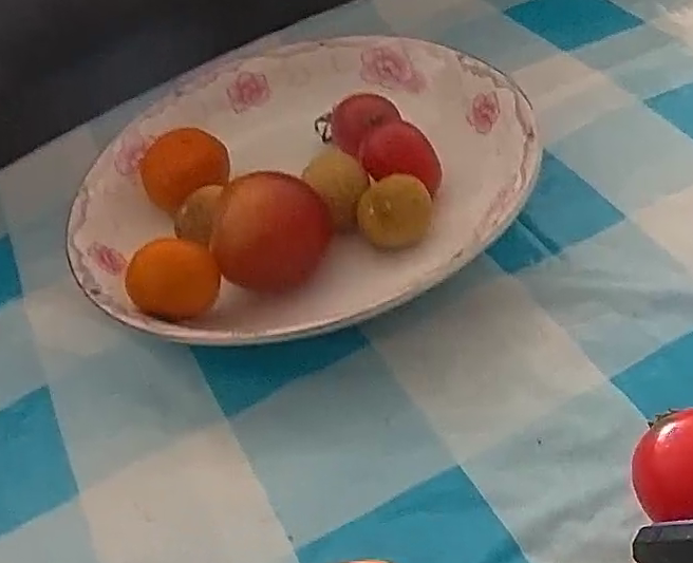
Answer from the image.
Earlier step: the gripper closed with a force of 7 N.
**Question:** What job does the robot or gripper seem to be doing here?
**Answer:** It seems to be picking up or placing fruit-like items around the plate.

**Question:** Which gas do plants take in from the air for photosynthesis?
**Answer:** Carbon dioxide

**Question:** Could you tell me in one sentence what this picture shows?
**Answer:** A white oval plate with pink flowers holds orange, red and yellow-green round fruits on a blue-and-white checked cloth, with a shiny red tomato-like item at the right edge.

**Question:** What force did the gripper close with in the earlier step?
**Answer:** 7 N

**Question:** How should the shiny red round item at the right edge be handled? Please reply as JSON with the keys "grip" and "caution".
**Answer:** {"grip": "hold it gently around its sides", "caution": "avoid squeezing hard, as it may bruise or slip"}

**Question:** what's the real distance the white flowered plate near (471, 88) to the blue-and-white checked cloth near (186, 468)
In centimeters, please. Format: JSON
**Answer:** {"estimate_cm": 19.2}

